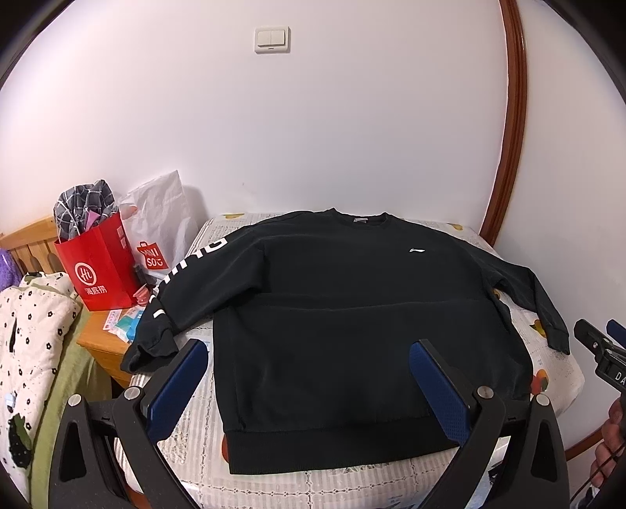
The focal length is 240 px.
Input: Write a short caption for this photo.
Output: Gripper facing a spread-out black top
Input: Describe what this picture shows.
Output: A black long-sleeved top is spread out on a patterned cover in front of a gripper, with shopping bags on a wooden stand and part of a bed to the left.
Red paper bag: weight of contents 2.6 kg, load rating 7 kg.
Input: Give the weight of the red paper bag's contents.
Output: 2.6 kg
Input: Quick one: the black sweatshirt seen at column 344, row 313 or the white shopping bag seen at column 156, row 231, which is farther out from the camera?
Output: the white shopping bag
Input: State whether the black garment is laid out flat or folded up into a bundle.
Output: laid out flat
